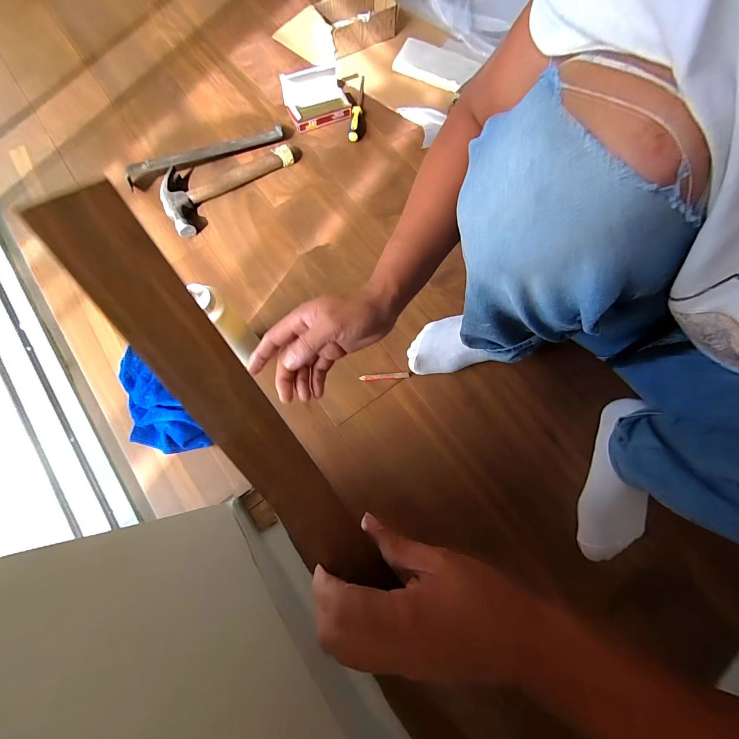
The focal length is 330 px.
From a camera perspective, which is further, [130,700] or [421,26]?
[421,26]

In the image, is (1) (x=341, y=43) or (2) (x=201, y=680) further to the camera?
(1) (x=341, y=43)

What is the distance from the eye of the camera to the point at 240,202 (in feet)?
2.227

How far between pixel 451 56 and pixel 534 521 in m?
1.006

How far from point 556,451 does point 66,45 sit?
1.368 metres

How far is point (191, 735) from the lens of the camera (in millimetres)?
450

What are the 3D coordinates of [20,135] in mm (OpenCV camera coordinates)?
(-696, -467, 667)

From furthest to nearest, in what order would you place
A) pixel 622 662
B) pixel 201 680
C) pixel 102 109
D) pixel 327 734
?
1. pixel 102 109
2. pixel 201 680
3. pixel 327 734
4. pixel 622 662

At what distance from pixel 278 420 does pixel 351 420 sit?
375 mm

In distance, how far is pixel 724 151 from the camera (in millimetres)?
140

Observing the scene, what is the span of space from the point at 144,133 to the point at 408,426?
32.86 inches

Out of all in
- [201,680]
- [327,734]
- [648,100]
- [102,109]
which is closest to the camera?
[648,100]

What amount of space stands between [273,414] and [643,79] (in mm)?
242

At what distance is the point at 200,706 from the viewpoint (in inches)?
18.91

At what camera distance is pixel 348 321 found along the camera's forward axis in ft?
1.079

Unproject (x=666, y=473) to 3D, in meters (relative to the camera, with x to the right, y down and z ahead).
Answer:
(0.341, 0.120, 0.381)

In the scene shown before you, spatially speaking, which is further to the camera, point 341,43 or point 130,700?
point 341,43

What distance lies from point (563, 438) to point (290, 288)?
1.816 ft

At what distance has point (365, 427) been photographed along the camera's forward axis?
1.883 feet

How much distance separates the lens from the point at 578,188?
0.161 metres

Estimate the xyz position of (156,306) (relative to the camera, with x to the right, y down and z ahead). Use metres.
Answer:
(-0.105, -0.031, 0.165)

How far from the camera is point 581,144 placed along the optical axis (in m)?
0.156

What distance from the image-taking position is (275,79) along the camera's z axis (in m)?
0.772
